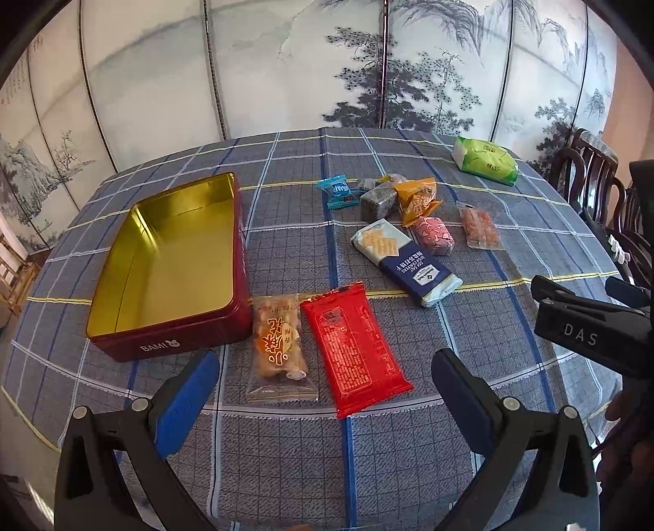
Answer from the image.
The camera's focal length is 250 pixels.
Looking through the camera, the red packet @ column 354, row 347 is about 0.20 meters away.
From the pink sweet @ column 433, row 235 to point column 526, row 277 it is 0.15 meters.
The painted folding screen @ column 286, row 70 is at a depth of 0.53 meters.
